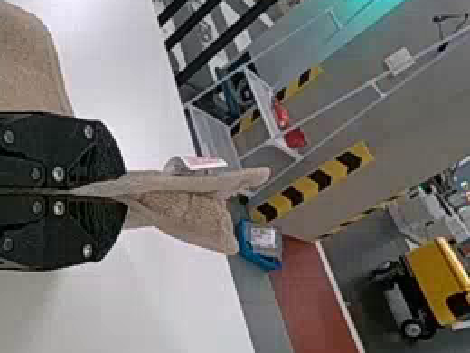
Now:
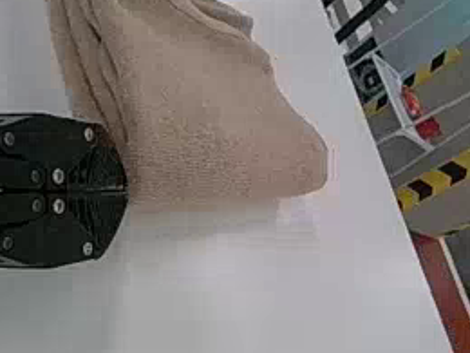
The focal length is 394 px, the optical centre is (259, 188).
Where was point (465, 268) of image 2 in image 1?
[339, 268]
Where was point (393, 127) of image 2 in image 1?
[264, 137]
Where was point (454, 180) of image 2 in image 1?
[321, 186]
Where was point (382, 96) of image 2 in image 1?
[256, 108]
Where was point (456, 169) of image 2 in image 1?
[322, 176]
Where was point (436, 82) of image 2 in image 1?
[302, 96]
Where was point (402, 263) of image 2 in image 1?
[204, 263]
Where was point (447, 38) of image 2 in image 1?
[311, 57]
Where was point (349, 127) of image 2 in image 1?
[163, 132]
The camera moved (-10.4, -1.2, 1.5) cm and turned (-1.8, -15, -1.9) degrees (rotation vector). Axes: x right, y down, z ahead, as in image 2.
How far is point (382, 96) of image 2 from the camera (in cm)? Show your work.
Match in image 1: (256, 108)
Lens distortion: small
With the camera's turn undone = (256, 108) rotated by (1.8, 15, 1.9) degrees = (365, 94)
Disparity in x = 365 - 382 = -17 px
Pixels from centre = 365 - 259 = 106 px
Depth = (focal length · move right - pixels from centre · move ahead) / disparity = (394 · (-10.4) - 106 · 1.5) / (-17) = (-4097.6 - 159) / (-17) = -4256.6 / (-17) = 250.4 cm
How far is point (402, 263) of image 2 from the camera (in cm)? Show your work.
Match in image 1: (204, 263)
Lens distortion: small
With the camera's turn undone = (204, 263) rotated by (1.8, 15, 1.9) degrees = (306, 250)
Disparity in x = 306 - 402 = -96 px
Pixels from centre = 306 - 259 = 47 px
Depth = (focal length · move right - pixels from centre · move ahead) / disparity = (394 · (-10.4) - 47 · 1.5) / (-96) = (-4097.6 - 70.5) / (-96) = -4168.1 / (-96) = 43.4 cm
